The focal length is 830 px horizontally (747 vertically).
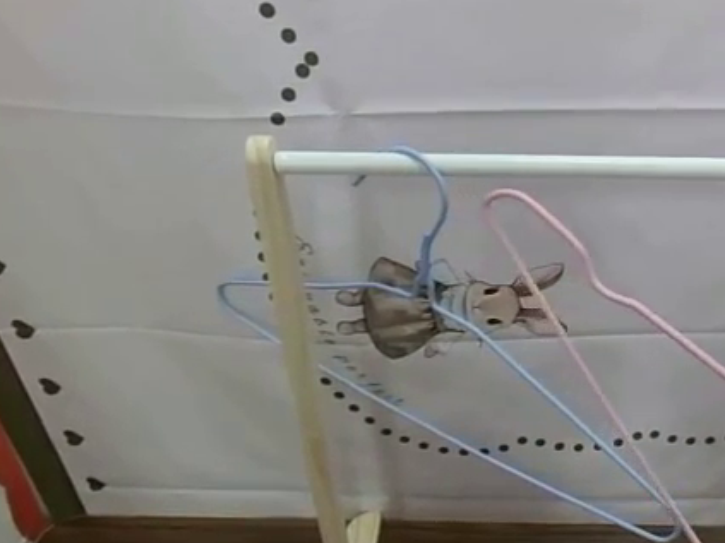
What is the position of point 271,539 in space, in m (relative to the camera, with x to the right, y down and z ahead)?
(-0.085, 0.281, 0.802)

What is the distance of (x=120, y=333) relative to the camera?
0.718m

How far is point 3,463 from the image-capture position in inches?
30.77

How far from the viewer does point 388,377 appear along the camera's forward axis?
0.672 m

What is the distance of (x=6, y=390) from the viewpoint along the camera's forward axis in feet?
2.502

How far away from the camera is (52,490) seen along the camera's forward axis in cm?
82.6

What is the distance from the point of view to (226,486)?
0.822 meters

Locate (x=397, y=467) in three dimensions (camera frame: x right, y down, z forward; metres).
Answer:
(0.029, 0.193, 0.741)

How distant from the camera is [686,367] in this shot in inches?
25.74

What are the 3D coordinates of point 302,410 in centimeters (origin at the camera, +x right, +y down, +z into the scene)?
(-3.8, 10.1, 56.1)

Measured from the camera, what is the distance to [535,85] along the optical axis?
0.551m

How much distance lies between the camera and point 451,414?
67.9 cm
